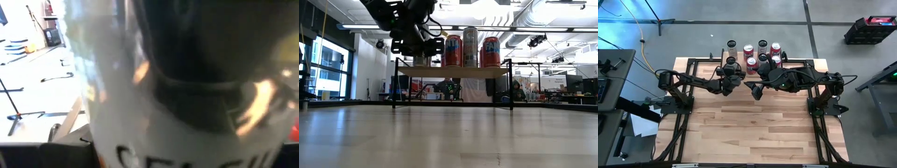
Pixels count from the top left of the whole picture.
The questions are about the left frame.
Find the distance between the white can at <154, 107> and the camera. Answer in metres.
I'd say 0.049 metres.

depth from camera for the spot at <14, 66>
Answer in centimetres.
It's roughly 336.3 centimetres from the lens.

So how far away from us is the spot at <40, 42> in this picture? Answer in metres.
That's 4.819 metres.

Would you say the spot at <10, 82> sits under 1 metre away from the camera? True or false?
False

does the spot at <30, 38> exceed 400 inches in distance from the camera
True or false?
False

